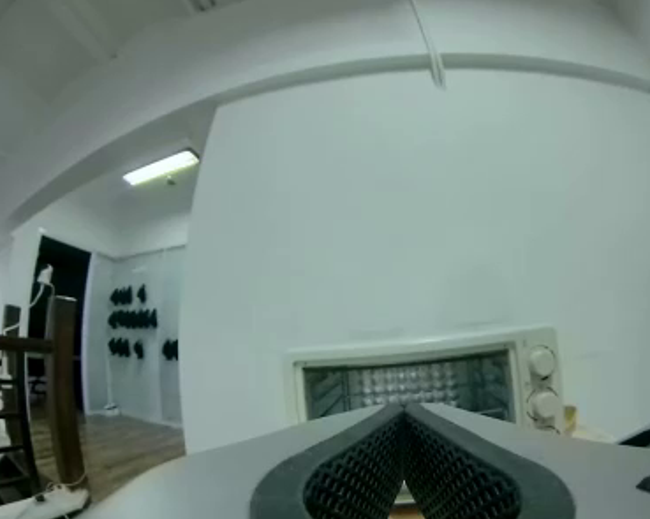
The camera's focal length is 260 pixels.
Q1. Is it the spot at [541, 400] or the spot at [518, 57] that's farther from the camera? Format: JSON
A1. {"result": "spot at [518, 57]"}

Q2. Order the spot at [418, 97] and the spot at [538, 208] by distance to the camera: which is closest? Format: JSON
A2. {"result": "spot at [538, 208]"}

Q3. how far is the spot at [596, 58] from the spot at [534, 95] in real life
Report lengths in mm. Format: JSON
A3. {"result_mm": 566}

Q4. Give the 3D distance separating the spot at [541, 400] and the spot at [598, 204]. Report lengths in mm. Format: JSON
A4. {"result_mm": 842}

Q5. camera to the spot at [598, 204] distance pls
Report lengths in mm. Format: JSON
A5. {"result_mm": 613}

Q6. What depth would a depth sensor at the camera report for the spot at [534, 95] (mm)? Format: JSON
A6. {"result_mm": 789}

